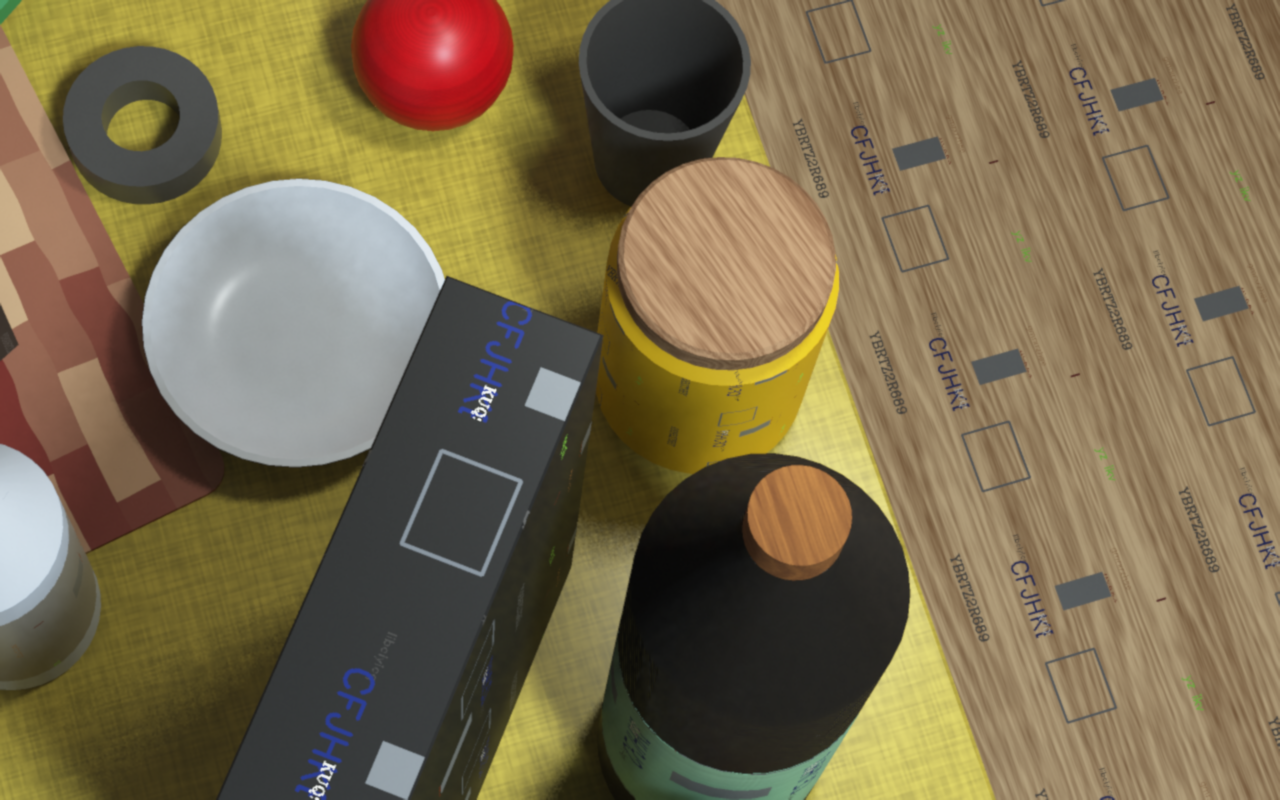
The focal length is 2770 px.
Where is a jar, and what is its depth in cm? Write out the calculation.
Pixel: (714, 312)
Edges: (603, 293), (824, 337)
Apparent size = sqrt((824 - 603)^2 + (337 - 293)^2) = 225 px
Real size: about 8.3 cm
Depth = focal length * real size / apparent size = 2770 * 8.3 / 225 = 102.2 cm
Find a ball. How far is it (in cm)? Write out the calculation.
Pixel: (432, 59)
Edges: (353, 65), (511, 65)
Apparent size = 511 - 353 = 158 px
Real size: about 6.4 cm
Depth = focal length * real size / apparent size = 2770 * 6.4 / 158 = 112.2 cm
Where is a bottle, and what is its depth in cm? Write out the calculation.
Pixel: (750, 632)
Edges: (623, 610), (887, 666)
Apparent size = sqrt((887 - 623)^2 + (666 - 610)^2) = 270 px
Real size: about 8.4 cm
Depth = focal length * real size / apparent size = 2770 * 8.4 / 270 = 86.2 cm
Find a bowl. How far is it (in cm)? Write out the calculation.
Pixel: (288, 319)
Edges: (222, 449), (339, 184)
Apparent size = sqrt((339 - 222)^2 + (449 - 184)^2) = 290 px
Real size: about 12.0 cm
Depth = focal length * real size / apparent size = 2770 * 12.0 / 290 = 114.6 cm
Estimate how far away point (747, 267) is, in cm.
100.8
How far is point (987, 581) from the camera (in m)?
2.10
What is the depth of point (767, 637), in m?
0.83
